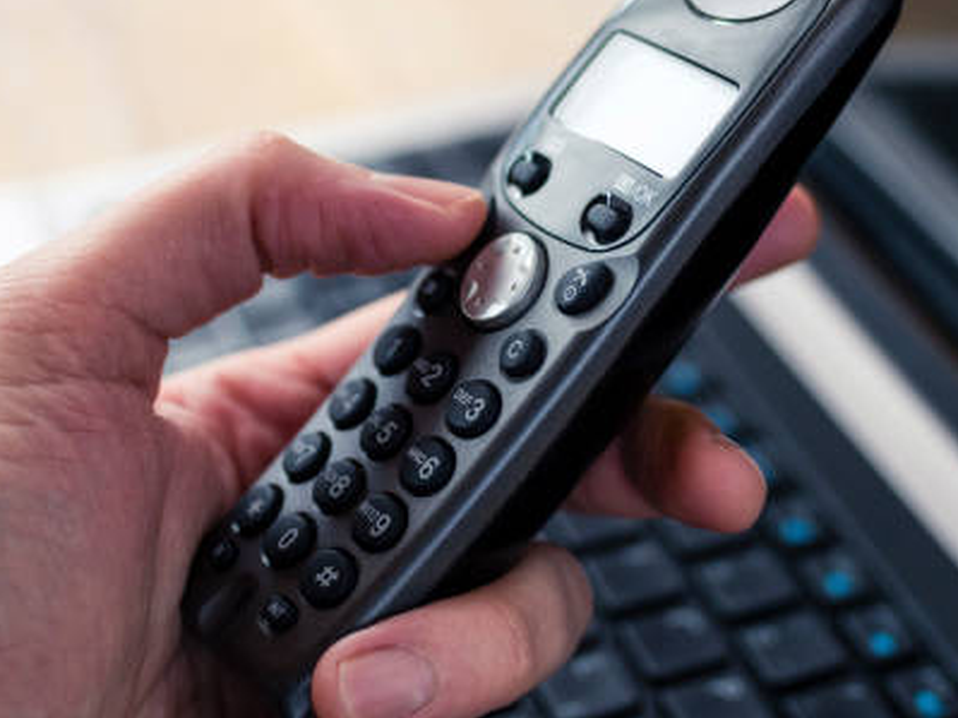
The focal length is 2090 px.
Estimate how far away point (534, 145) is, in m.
0.320
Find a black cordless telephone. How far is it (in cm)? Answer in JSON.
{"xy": [551, 296], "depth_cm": 30.3}
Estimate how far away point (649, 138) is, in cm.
30.5
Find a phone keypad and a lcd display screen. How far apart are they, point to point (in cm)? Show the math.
Phone keypad: at (392, 435), depth ≈ 30.8 cm
Lcd display screen: at (647, 104), depth ≈ 30.8 cm
Difference in the image plane ≈ 6.2 cm
Depth difference = 30.8 - 30.8 = 0.0 cm
Distance = √(difference in the image plane² + depth difference²) = √(6.2² + 0.0²) = 6.2 cm
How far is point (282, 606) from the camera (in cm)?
30.2
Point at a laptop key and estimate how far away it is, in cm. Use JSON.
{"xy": [716, 714], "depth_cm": 31.6}
